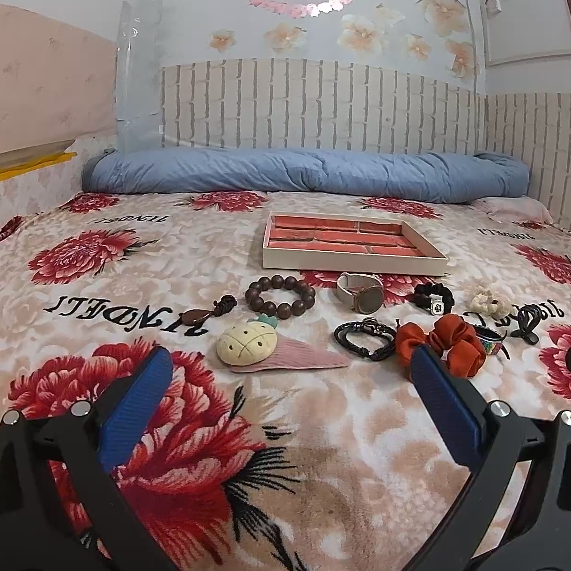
- If the orange scrunchie started tipping sideways toward the watch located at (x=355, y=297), which side of the orange scrunchie, left or right as the camera sees it, would need a brace?
- left
- Sweeping sideways from the photo's centre, which direction gets you to the orange scrunchie before you hit the edge, left or right?
- right
